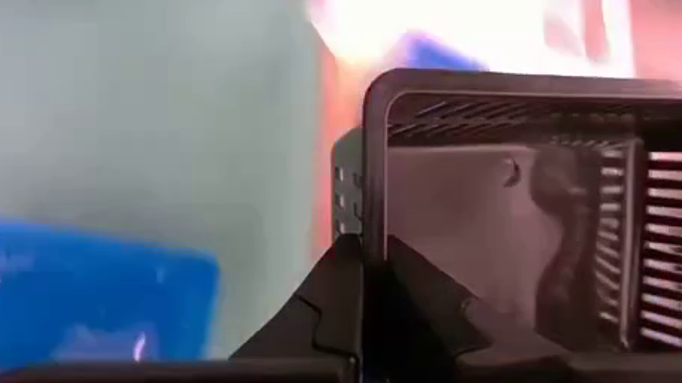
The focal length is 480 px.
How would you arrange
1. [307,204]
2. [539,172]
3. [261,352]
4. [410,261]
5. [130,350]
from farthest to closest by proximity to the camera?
[307,204]
[130,350]
[539,172]
[410,261]
[261,352]

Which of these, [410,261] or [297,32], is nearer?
[410,261]

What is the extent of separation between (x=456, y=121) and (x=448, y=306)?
7.1 centimetres

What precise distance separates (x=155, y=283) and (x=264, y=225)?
99mm

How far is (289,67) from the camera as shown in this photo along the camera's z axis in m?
0.435

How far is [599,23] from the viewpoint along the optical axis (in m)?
0.335

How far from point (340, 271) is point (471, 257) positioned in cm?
9.5

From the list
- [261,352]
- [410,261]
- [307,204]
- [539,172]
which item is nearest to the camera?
[261,352]

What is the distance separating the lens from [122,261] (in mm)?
316

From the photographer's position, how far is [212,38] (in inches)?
15.76

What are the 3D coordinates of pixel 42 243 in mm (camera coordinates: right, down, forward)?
(-185, 32, 294)

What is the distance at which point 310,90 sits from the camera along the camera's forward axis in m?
0.443

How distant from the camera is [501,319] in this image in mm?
67

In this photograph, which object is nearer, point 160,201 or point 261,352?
point 261,352

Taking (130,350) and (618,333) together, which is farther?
(130,350)

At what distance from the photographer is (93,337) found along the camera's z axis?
12.62 inches

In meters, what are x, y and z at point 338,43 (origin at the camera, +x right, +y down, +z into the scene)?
(-0.002, -0.087, 0.283)

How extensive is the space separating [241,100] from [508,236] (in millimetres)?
290

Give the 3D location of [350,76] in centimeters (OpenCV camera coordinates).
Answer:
(0.5, -6.7, 28.1)

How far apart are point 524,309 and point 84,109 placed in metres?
0.318

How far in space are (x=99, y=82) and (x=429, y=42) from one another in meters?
0.246

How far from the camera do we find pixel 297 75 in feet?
1.435

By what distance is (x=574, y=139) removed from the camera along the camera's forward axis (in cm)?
17.5
